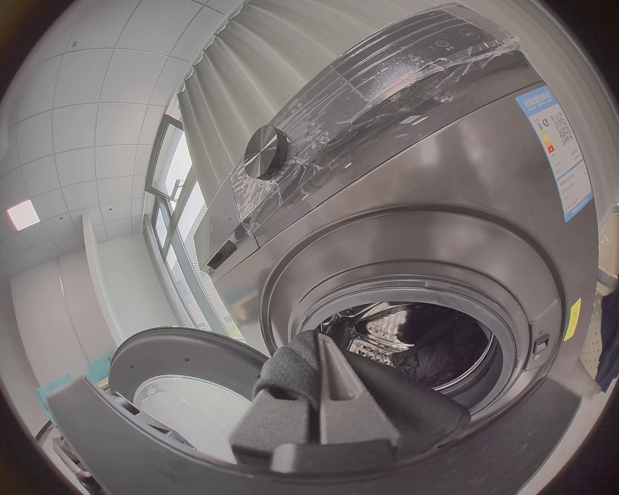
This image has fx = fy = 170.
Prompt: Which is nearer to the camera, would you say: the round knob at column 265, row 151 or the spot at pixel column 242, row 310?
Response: round knob at column 265, row 151

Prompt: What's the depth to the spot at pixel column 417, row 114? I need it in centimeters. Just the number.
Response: 9.2

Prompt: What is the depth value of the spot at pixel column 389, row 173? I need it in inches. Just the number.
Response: 4.6

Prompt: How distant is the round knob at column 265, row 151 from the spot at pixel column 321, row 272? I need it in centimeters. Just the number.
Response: 14.3

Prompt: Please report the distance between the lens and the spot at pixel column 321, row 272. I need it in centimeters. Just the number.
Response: 19.1

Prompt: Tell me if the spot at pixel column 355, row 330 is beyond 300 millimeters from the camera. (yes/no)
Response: yes

